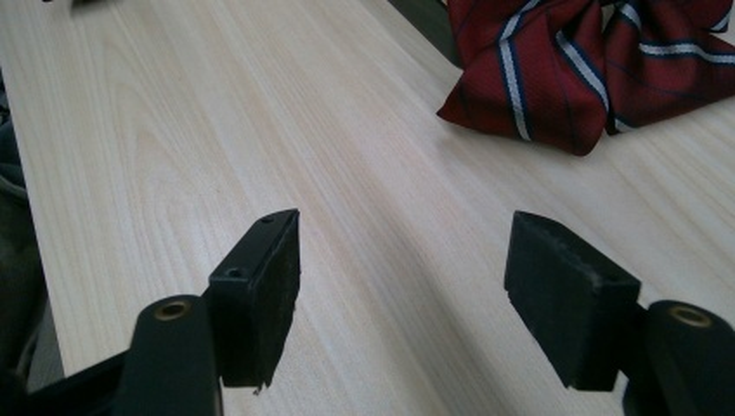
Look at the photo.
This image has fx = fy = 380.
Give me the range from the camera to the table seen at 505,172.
roughly 16.9 centimetres
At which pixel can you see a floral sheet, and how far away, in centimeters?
I can't answer that: there isn't a floral sheet in the photo.
